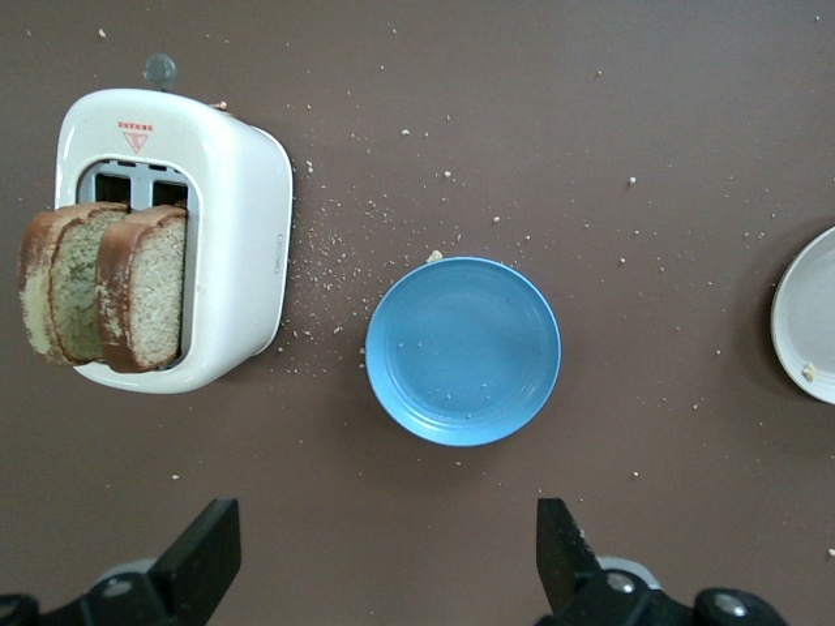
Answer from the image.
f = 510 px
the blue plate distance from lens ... 53.0 centimetres.
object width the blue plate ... 19.6 centimetres.
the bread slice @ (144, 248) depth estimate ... 30.8 centimetres.
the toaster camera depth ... 34.8 centimetres.
